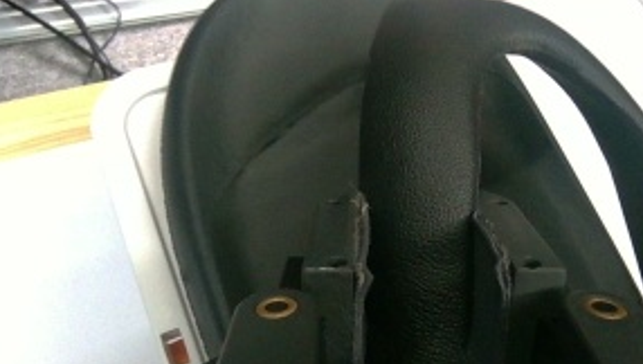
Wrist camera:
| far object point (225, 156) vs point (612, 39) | point (612, 39) |
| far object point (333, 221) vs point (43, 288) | point (43, 288) |
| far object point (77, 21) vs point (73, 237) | point (77, 21) |
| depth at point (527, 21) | 11.7 cm |
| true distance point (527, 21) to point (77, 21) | 121.1 cm |
